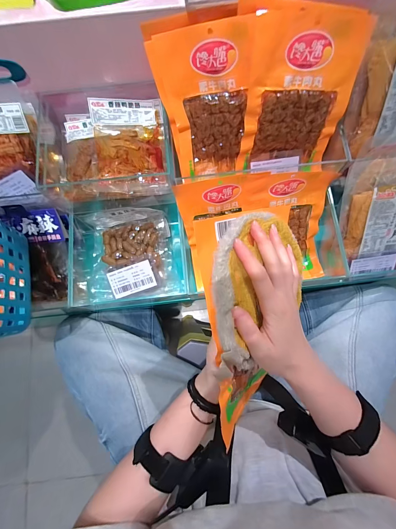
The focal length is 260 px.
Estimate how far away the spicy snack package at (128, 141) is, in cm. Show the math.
Endpoints: (128, 99), (128, 196)
True size ≈ 17.0 cm
Size in pixels = 196 − 99 = 97 px
Distance from the camera = focal length × true size / size in pixels = 260 × 17.0 / 97 = 45.6 cm
